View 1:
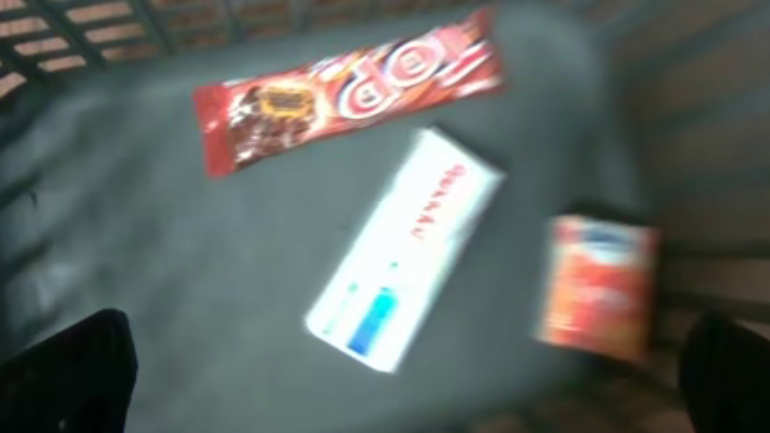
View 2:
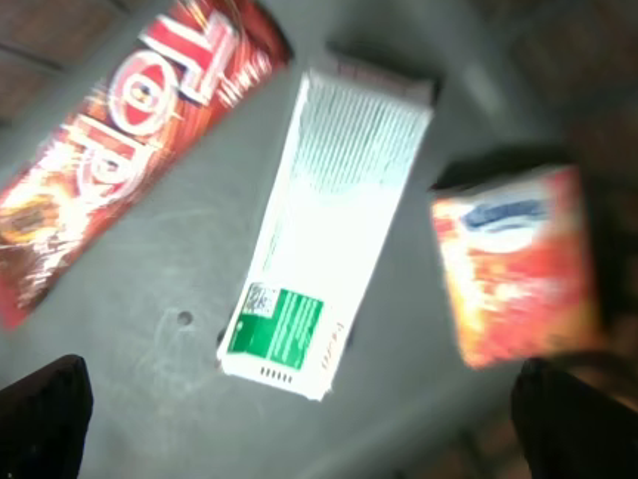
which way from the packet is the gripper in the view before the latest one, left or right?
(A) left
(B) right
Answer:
(B) right
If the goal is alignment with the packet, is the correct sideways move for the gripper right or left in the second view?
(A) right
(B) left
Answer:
(B) left
